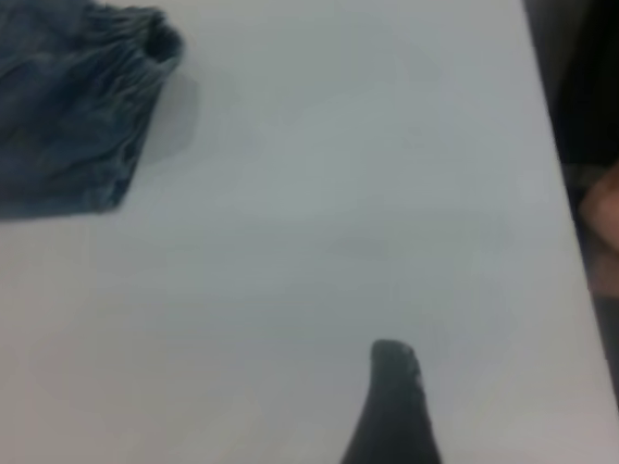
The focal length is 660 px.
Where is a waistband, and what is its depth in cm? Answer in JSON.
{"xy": [131, 51], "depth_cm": 42.2}
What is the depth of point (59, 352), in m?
0.41
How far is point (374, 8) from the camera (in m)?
0.56
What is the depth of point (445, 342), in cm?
40.9
